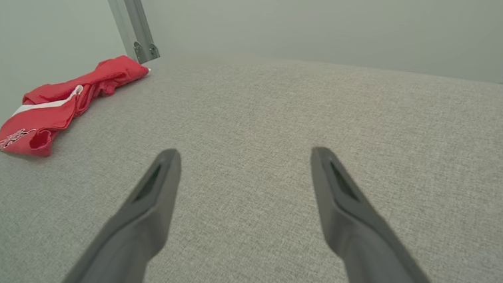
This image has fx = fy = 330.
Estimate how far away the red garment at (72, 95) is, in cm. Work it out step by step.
Actual span ≈ 20.5 cm
Opposite edges: (5, 151), (118, 57)
Span in the image = √((118 − 5)² + (151 − 57)²) = 147 px
Depth = focal length × actual span / span in the image = 330 × 20.5 / 147 = 46.0 cm
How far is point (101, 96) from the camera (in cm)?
50.0
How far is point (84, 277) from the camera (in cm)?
6.4
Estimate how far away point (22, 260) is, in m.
0.271
